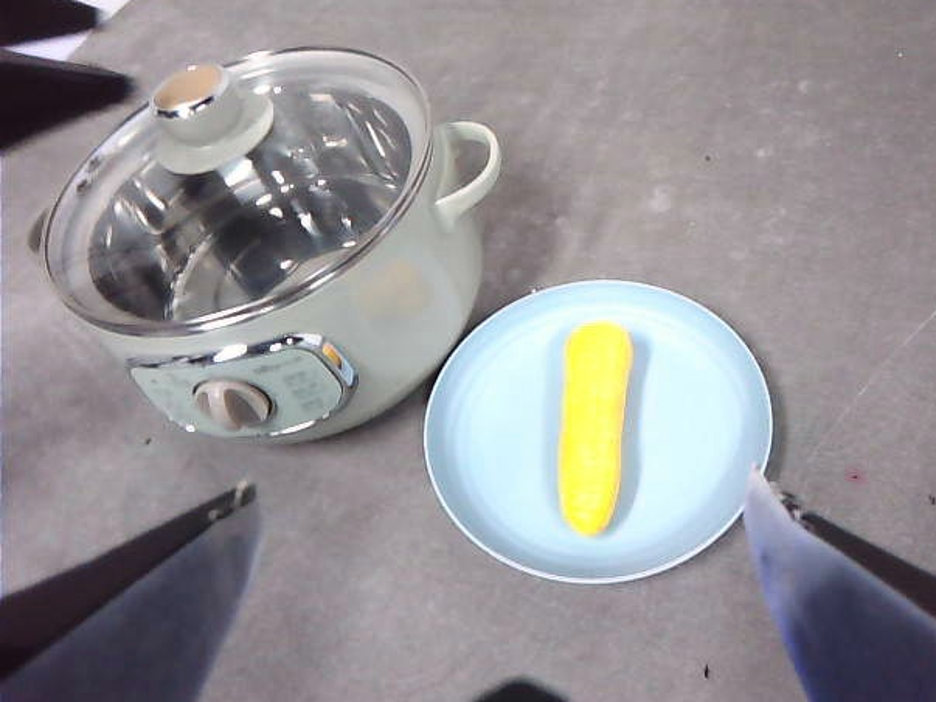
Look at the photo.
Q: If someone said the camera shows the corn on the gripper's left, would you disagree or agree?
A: disagree
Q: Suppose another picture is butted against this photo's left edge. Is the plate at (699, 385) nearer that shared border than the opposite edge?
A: no
